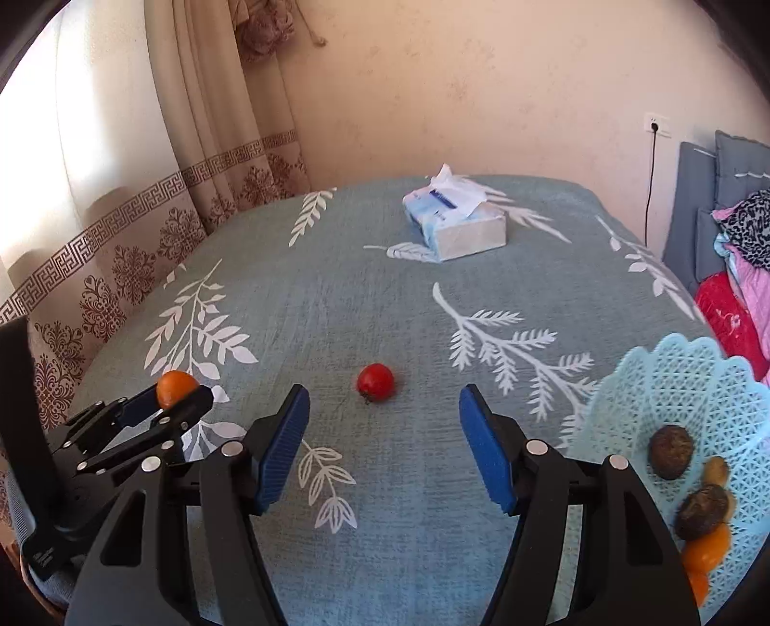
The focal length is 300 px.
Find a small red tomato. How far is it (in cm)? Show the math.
Position in the image: (376, 381)
Edge pixels: (355, 382), (395, 382)
Size in pixels = 395 - 355 = 40 px
Actual size ≈ 2.8 cm
Depth = focal length · actual size / size in pixels = 300 · 2.8 / 40 = 21.0 cm
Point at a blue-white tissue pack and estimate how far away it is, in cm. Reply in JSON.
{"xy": [457, 226], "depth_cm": 30.4}
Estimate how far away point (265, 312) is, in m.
0.318
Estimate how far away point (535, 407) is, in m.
0.181
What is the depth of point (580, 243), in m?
0.312
